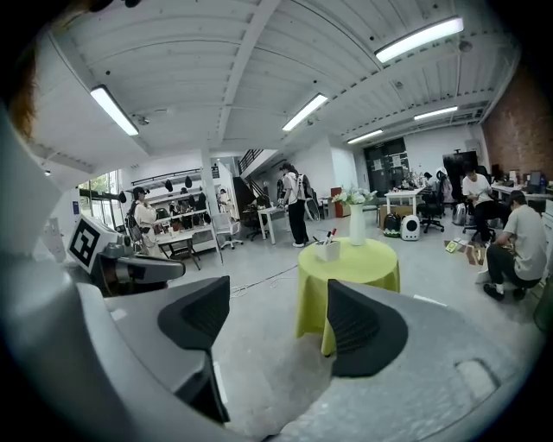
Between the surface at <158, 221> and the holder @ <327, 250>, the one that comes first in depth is the holder @ <327, 250>.
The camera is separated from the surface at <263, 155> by 16.3 ft.
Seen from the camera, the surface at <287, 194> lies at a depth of 7.4 ft.
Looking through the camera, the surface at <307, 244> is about 8.1 ft away.
